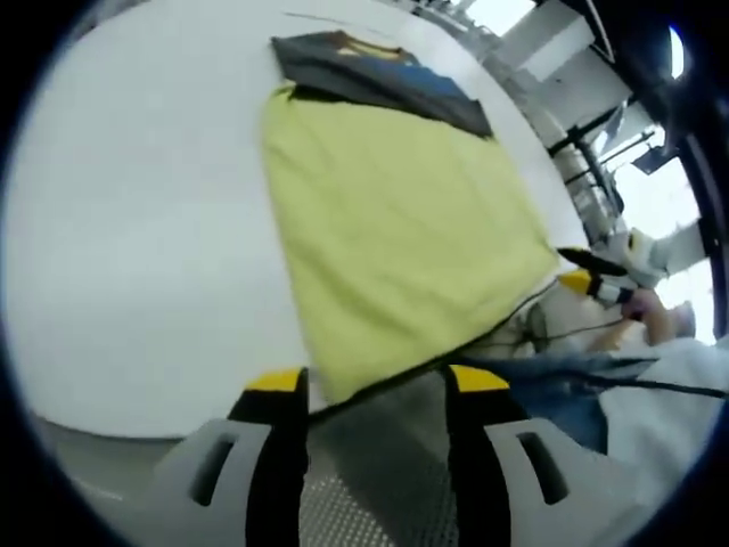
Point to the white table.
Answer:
(136,228)

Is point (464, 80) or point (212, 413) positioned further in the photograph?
point (464, 80)

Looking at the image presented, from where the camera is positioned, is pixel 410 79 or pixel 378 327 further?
pixel 410 79

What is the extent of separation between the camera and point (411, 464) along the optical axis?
125 mm

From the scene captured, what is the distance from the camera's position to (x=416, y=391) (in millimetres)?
146

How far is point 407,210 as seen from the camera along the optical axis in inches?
7.32

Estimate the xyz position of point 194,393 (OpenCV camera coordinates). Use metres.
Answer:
(-0.095, 0.067, 0.088)

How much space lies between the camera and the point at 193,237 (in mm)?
111

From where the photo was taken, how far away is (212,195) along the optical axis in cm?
12.3

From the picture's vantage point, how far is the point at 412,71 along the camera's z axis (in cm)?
28.8

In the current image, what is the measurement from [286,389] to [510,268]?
9.40 inches

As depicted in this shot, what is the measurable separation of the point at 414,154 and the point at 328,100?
0.325 ft

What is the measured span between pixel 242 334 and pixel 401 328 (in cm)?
9.7

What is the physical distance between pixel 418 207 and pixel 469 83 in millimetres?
491

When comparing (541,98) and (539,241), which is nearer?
(539,241)

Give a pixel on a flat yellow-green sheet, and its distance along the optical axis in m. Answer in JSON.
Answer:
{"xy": [399, 228], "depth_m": 0.176}

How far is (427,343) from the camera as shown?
0.523ft

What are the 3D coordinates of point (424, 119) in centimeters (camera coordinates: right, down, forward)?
(6.0, -17.8, 24.9)

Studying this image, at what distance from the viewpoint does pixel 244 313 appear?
115 mm
